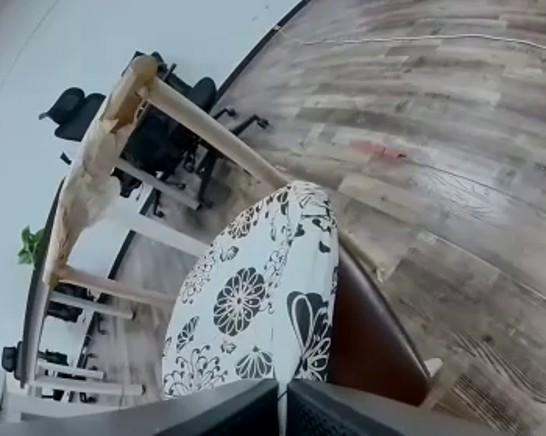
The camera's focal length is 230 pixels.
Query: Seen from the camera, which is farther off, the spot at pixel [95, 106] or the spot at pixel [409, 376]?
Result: The spot at pixel [95, 106]
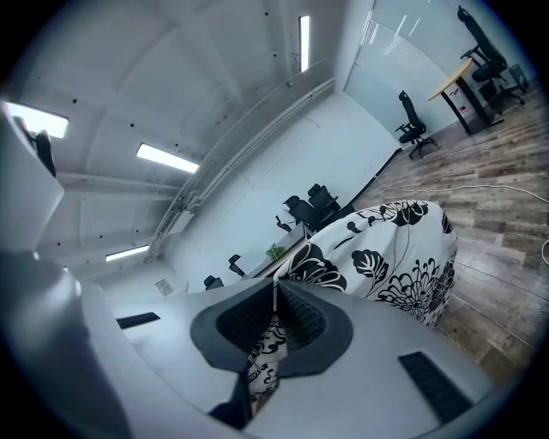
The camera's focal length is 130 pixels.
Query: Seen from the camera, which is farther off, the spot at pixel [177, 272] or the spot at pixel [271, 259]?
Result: The spot at pixel [177, 272]
